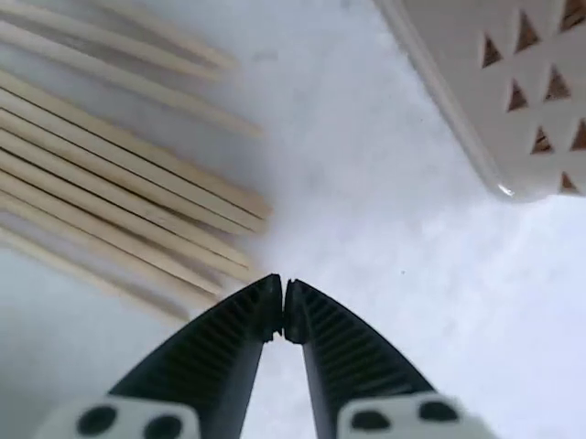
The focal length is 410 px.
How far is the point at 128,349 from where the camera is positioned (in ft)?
0.498

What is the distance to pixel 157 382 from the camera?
0.085 m

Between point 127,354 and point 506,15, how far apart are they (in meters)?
0.160

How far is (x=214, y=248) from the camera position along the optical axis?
150 mm

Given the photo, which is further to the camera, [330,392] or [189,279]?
[189,279]

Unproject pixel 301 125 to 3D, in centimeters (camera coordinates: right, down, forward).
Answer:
(0.0, -3.4, 15.1)

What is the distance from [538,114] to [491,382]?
11.1 centimetres

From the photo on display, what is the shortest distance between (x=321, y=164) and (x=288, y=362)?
77 millimetres

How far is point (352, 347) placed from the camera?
0.097 metres

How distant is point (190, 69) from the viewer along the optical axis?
14.4 centimetres

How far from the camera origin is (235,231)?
15.1cm

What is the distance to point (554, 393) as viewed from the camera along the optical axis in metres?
0.174

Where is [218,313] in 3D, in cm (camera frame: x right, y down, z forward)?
(-2.2, 2.5, 11.0)

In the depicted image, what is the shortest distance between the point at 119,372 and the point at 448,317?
12.7cm

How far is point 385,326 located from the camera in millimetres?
162

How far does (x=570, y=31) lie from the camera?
0.297 ft

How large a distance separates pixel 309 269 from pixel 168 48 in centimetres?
9.3

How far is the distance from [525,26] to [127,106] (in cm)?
12.2

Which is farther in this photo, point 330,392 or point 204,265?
point 204,265

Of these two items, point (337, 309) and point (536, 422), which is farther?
point (536, 422)

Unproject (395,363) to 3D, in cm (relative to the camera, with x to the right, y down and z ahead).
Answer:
(2.0, 3.2, 9.1)
